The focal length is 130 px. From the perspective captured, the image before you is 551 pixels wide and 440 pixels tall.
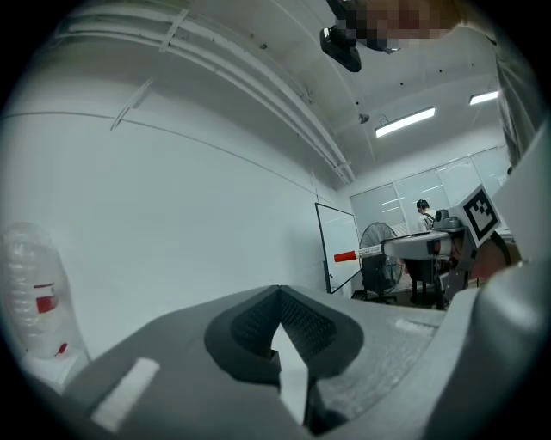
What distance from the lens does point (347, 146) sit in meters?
2.720

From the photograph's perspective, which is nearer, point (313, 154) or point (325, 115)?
point (325, 115)

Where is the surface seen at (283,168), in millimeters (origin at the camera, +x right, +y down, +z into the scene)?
(96, -680, 1595)

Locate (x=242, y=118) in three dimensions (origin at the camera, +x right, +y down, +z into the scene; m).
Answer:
(-0.405, -1.234, 1.291)

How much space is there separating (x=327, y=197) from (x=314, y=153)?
1.166 m

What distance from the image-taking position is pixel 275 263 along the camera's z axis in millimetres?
1069

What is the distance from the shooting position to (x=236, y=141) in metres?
1.123

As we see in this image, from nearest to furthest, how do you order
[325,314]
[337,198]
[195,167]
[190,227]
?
[325,314] < [190,227] < [195,167] < [337,198]

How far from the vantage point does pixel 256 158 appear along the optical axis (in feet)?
4.120

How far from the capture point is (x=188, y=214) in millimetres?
679

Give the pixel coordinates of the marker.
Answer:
(344, 255)

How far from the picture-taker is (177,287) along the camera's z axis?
535 millimetres

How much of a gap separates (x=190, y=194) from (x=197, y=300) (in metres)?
0.625

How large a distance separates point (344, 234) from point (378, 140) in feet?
9.076

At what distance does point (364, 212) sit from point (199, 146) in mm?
3135

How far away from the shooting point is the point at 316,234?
1.705 meters

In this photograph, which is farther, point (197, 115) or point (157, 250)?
point (197, 115)

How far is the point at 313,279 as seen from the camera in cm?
140.1
